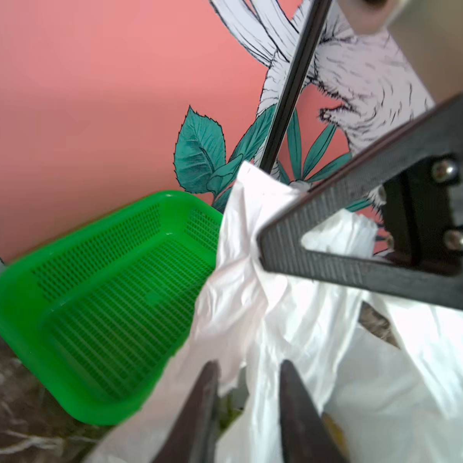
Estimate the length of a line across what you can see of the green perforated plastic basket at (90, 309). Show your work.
Real size ≈ 37.5 cm
Edges: (34, 373), (215, 209)
Size in the image = √((215 - 34)² + (373 - 209)²) = 244 px
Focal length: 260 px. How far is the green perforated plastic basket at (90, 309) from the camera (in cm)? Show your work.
Depth = focal length · real size / size in the image = 260 · 37.5 / 244 = 40.0 cm
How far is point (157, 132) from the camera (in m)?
0.491
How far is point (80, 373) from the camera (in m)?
0.369
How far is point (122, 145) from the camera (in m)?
0.455
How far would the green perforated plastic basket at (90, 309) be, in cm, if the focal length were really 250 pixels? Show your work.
Depth = focal length · real size / size in the image = 250 · 37.5 / 244 = 38.4 cm
